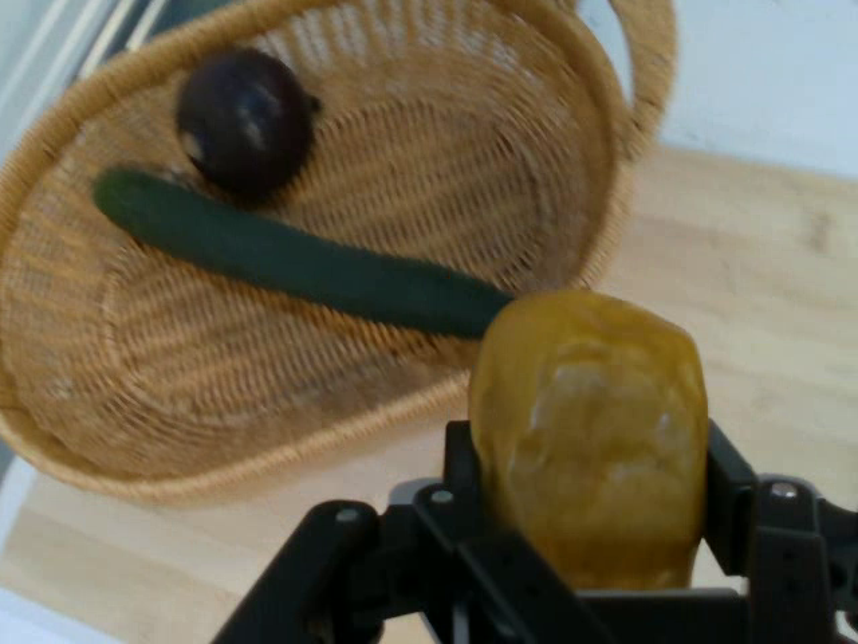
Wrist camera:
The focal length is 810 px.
What does the dark purple onion at x=246, y=122 measure across? Use centimeters. Roughly is fine. Digits only. 8
How far does the wicker basket at x=268, y=462 lie from the point of view of this shot? Use centimeters. Roughly is fine. Digits only. 37
depth from camera for the yellow bell pepper at x=589, y=436
Use centimeters. Roughly is fine. Digits only. 15
What distance separates the dark green cucumber at x=296, y=262 from the camera? Use centimeters. Roughly is fine. Digits only. 41
